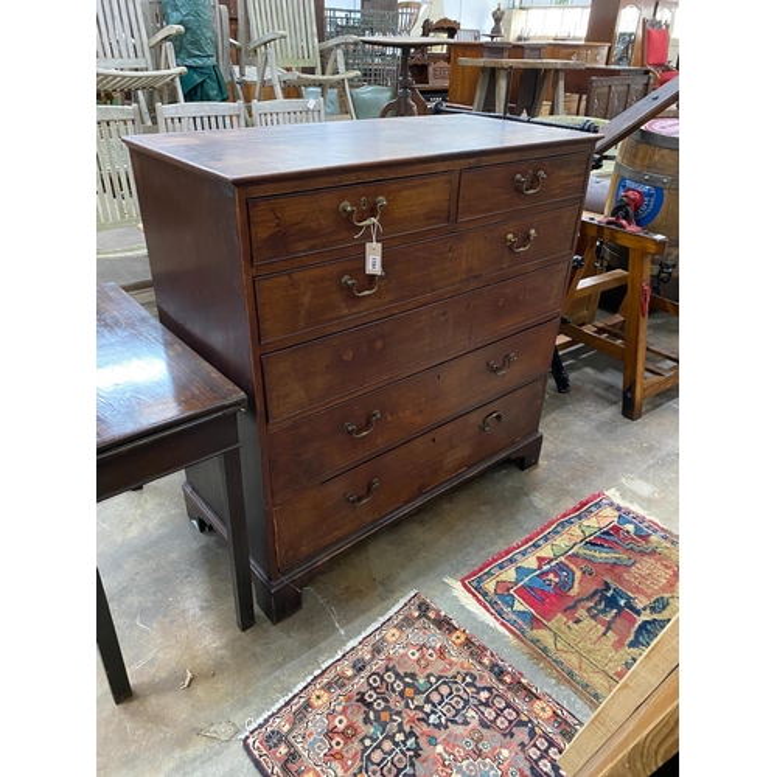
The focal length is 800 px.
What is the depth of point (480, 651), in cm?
201.7
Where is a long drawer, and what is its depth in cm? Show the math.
Location: (404, 272)
Opposite edges: (261, 313), (575, 222)
Apparent span = √((575 - 261)² + (313 - 222)²) = 327 px
Physical span ≈ 76.5 cm
Depth = focal length · physical span / apparent span = 800 · 76.5 / 327 = 187.2 cm
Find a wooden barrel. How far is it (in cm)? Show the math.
Location: (656, 190)
Opposite edges: (648, 121), (662, 296)
Apparent span = √((662 - 648)² + (296 - 121)²) = 176 px
Physical span ≈ 66.6 cm
Depth = focal length · physical span / apparent span = 800 · 66.6 / 176 = 302.7 cm
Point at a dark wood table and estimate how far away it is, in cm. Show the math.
Location: (159, 435)
Opposite edges: (118, 286), (131, 693)
Apparent span = √((131 - 118)² + (693 - 286)²) = 407 px
Physical span ≈ 85.5 cm
Depth = focal length · physical span / apparent span = 800 · 85.5 / 407 = 168.1 cm
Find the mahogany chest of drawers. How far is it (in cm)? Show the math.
Location: (356, 330)
Opposite edges: (258, 600), (440, 115)
Apparent span = √((440 - 258)² + (600 - 115)²) = 518 px
Physical span ≈ 123.4 cm
Depth = focal length · physical span / apparent span = 800 · 123.4 / 518 = 190.6 cm
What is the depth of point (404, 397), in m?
2.064
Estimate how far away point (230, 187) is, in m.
1.535
